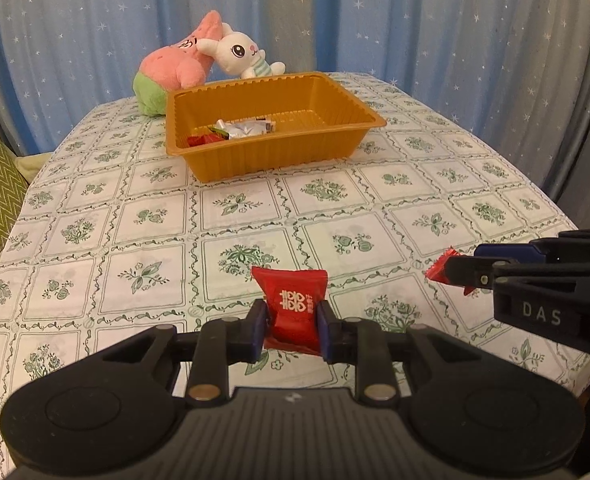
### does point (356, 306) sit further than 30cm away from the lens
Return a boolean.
False

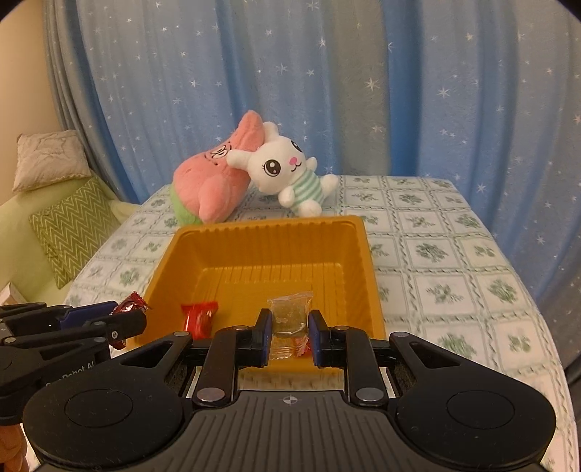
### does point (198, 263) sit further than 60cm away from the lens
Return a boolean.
False

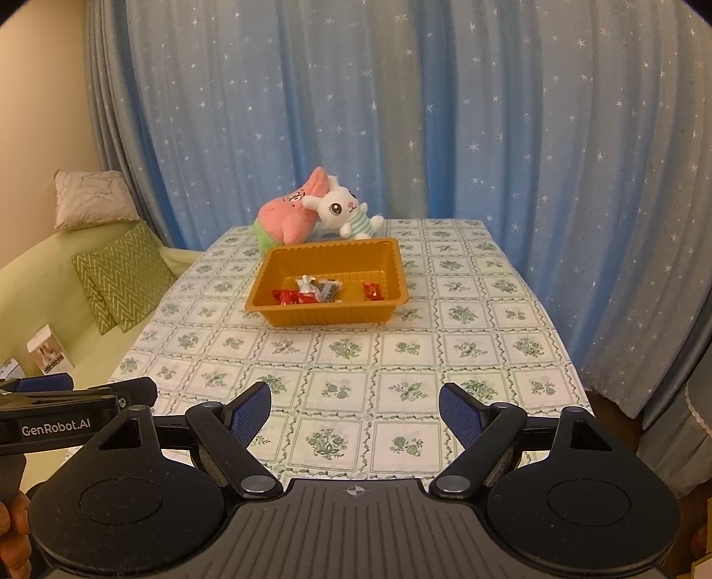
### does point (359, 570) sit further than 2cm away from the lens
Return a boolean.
True

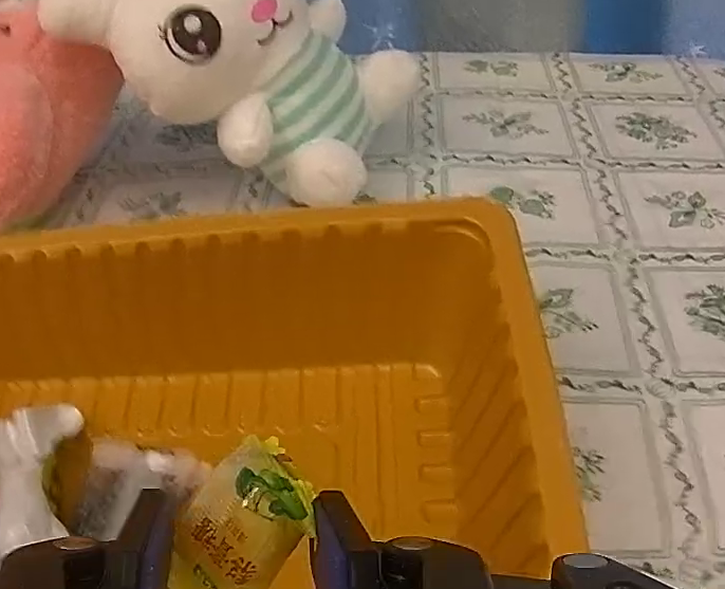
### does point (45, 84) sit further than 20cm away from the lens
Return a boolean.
True

